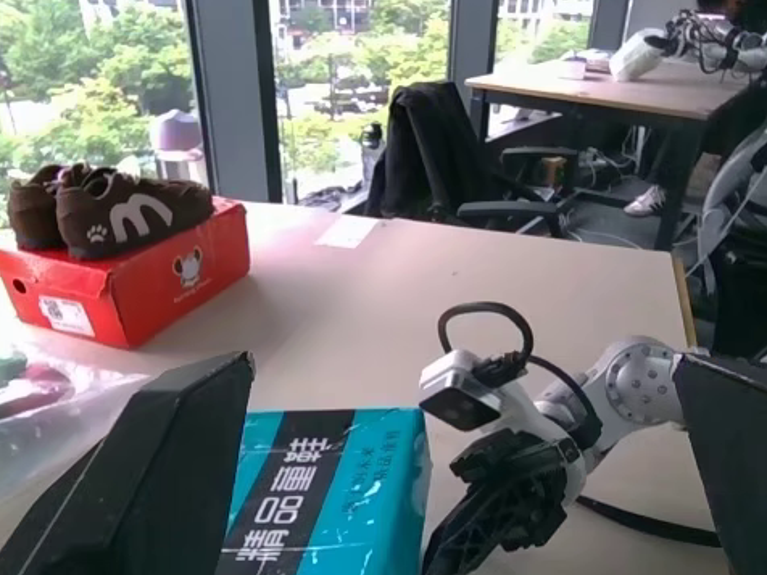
Q: Could you tell me how far apart the white label at column 66, row 316 and the shoe at column 116, row 213 really are?
A: 0.101 m
Q: Please tell me how long the shoe at column 116, row 213 is.
A: 0.132 m
Q: Can you tell whether the shoe at column 116, row 213 is broader than 0.1 m?
A: nope
